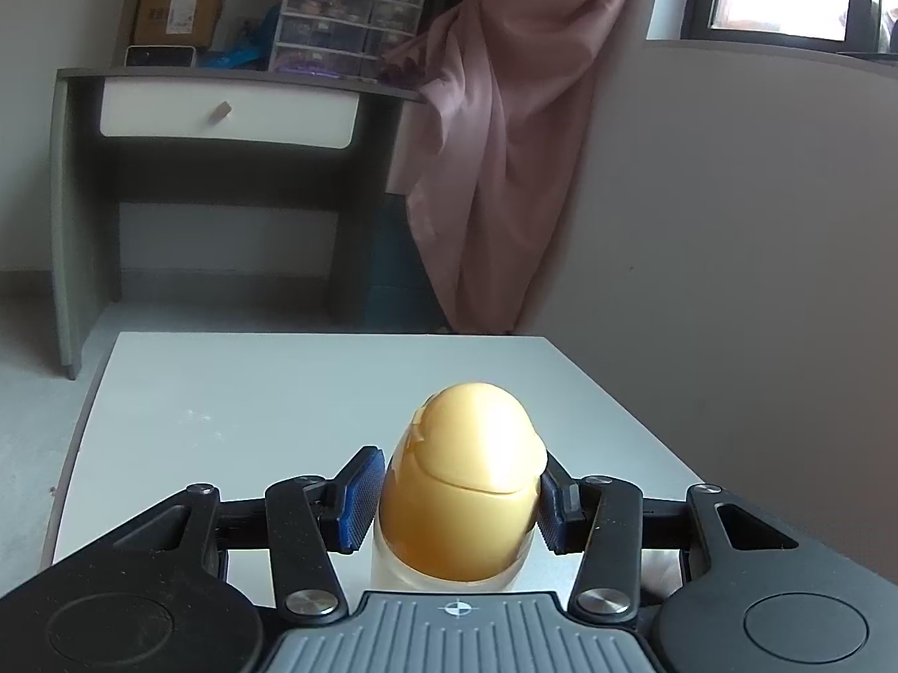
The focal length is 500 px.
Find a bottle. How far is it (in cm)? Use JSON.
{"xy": [463, 497], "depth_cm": 10.6}
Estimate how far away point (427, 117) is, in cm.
99.0
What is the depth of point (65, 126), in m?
0.707
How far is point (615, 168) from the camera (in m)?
0.969
